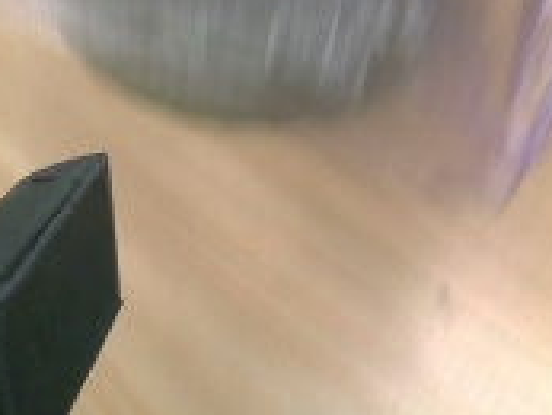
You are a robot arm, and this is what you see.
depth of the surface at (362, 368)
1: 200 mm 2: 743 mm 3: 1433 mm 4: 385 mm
1
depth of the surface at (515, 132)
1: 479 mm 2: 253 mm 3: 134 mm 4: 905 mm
2
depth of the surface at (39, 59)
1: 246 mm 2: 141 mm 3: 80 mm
1
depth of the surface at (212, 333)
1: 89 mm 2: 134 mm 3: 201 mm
3
